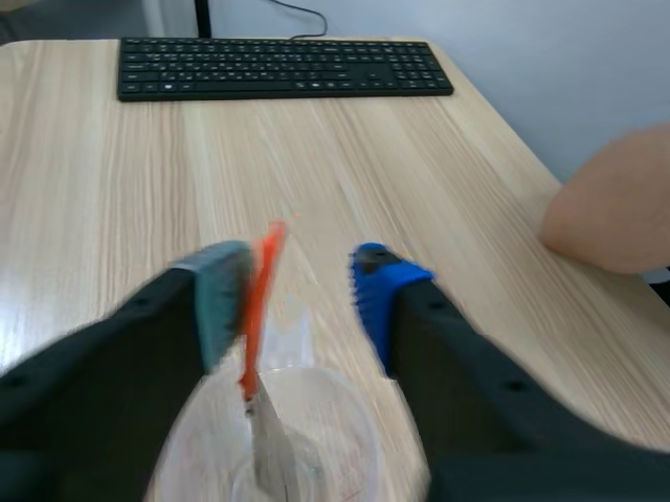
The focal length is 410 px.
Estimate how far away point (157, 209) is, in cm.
36.4
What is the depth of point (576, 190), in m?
0.378
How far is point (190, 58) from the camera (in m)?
0.493
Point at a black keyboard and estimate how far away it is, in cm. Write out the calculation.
Pixel: (283, 68)
Edges: (118, 70), (442, 70)
Apparent size = 442 - 118 = 324 px
True size ~ 41.1 cm
Distance = focal length * true size / apparent size = 410 * 41.1 / 324 = 52.0 cm
